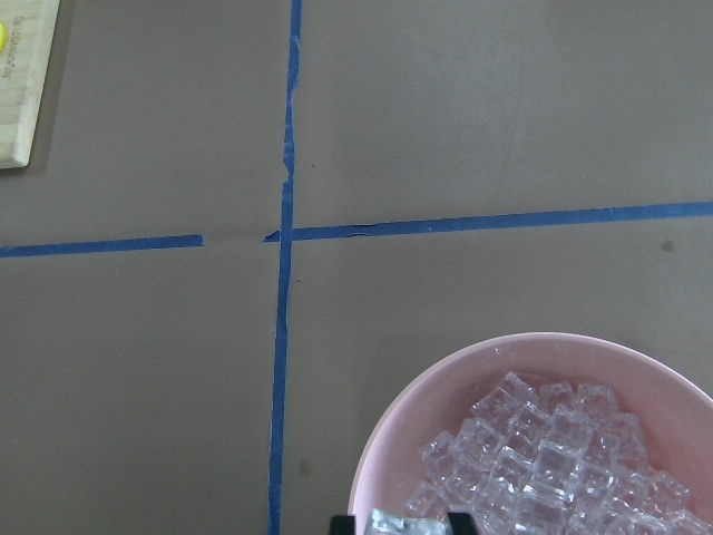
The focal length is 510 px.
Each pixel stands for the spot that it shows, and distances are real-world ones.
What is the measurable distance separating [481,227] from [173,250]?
0.827 ft

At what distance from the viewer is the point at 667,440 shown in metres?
0.28

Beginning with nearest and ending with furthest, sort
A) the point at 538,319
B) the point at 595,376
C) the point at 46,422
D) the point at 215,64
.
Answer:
the point at 595,376, the point at 538,319, the point at 46,422, the point at 215,64

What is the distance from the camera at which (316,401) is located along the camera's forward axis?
377mm

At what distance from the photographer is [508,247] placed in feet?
1.24

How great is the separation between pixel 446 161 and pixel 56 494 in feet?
1.31

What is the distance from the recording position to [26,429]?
419mm

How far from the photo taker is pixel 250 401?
387 mm

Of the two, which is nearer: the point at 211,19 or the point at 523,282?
the point at 523,282

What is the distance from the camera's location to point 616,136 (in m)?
0.38

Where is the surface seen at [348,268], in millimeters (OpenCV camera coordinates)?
(-8, 2, 397)

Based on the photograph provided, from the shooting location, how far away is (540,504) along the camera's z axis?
0.941 ft

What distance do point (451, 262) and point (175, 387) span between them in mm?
234

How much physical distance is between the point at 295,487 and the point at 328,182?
23.2cm

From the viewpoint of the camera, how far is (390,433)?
0.918 ft

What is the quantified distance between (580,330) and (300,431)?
0.691 feet

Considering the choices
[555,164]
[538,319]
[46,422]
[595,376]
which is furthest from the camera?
[46,422]

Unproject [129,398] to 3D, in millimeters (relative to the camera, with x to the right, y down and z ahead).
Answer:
(-180, 105, 407)

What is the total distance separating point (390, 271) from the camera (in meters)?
0.39

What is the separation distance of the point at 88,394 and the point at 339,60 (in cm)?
34.6

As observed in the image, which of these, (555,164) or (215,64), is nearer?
(555,164)

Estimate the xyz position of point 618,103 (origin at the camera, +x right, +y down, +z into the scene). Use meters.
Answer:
(0.196, -0.122, 0.387)

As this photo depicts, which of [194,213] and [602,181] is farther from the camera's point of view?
[194,213]
